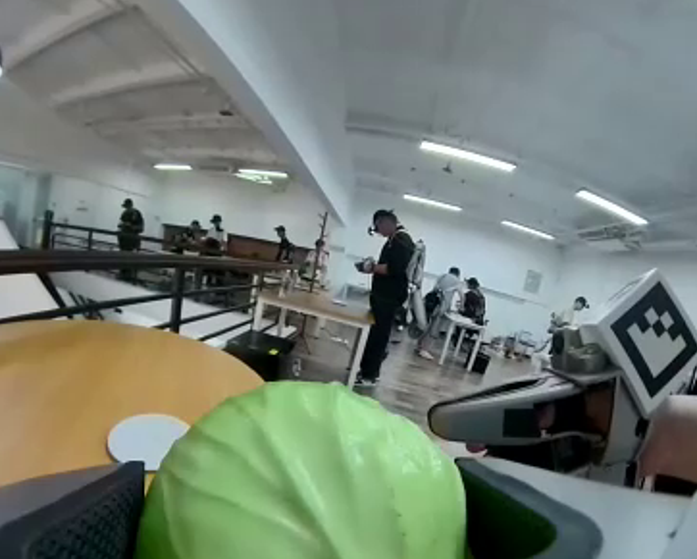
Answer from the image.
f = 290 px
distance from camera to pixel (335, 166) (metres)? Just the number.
4.92
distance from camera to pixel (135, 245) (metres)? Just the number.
4.71
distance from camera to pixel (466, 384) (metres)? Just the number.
3.84
